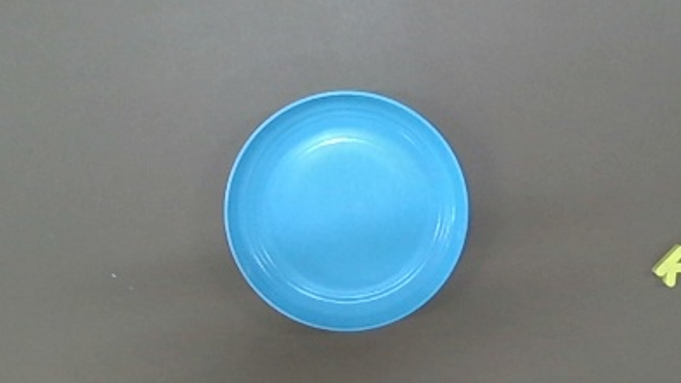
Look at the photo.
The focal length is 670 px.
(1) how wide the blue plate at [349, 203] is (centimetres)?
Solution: Best guess: 19.6 centimetres.
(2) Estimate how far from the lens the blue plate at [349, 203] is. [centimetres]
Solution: Estimated at 56.1 centimetres.
